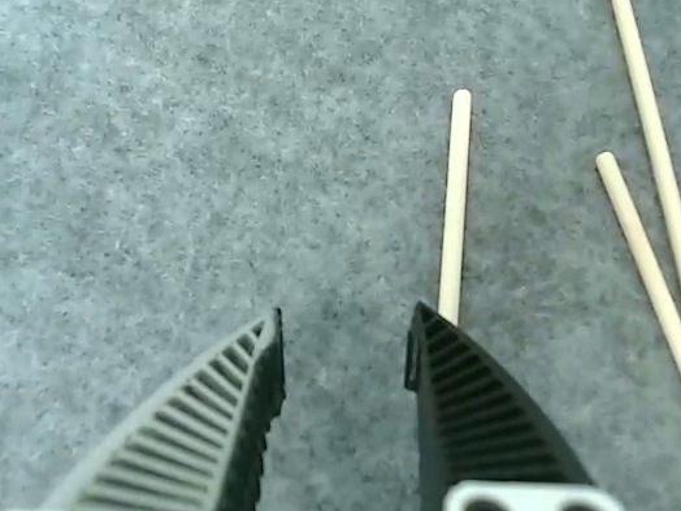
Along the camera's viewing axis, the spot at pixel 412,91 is 0.19 m out.
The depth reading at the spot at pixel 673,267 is 0.19 m.
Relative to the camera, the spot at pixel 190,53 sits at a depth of 0.18 m.
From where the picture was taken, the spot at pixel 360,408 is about 0.17 m away.
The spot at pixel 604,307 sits 0.18 m from the camera.
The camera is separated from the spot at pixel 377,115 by 0.19 m.
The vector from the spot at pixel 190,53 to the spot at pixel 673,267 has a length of 0.17 m.
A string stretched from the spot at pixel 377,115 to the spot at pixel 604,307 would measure 0.09 m.
